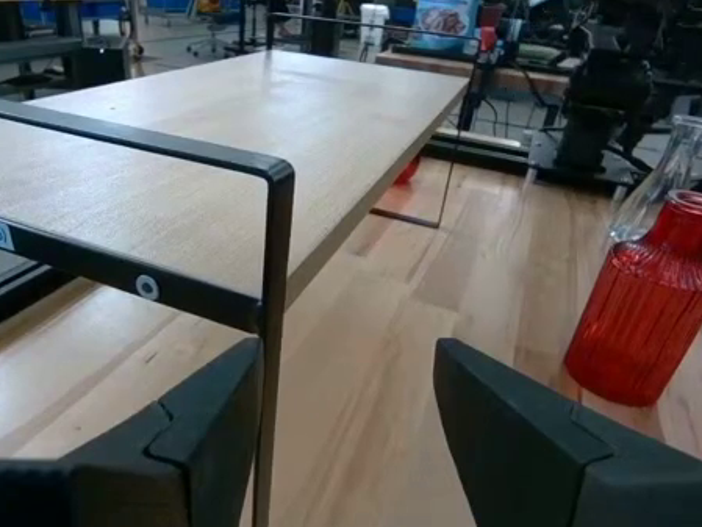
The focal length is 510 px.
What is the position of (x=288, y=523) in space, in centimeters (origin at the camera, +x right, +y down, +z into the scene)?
(-2.8, 11.6, 22.2)

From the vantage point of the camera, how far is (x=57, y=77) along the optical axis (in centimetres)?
340.8

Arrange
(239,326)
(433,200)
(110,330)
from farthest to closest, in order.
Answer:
(433,200) > (110,330) > (239,326)

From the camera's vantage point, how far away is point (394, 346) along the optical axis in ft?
1.12

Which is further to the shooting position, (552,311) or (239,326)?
(552,311)

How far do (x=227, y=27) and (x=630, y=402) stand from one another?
419.2 centimetres

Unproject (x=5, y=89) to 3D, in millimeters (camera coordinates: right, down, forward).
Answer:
(-2355, -1186, 3263)

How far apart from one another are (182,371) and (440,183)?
0.43 metres

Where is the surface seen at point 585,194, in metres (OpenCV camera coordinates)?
(0.292, -0.086, 0.659)

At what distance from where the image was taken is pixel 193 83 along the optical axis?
32.8 centimetres

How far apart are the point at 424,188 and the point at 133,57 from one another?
140.46 inches

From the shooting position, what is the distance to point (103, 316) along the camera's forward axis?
0.33 m

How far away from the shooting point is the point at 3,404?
255 mm

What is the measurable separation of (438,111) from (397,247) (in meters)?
0.17

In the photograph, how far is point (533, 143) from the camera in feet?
2.44

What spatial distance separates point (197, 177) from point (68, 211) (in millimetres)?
47

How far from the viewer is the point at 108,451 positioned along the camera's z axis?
2.27 inches

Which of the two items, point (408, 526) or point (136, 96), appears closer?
point (408, 526)

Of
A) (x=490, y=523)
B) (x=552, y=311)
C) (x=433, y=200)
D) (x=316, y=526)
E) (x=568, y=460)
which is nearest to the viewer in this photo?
(x=568, y=460)

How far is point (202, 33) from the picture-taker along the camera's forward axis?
3.87m

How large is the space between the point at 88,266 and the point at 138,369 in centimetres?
18.0

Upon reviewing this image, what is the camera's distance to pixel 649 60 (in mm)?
619
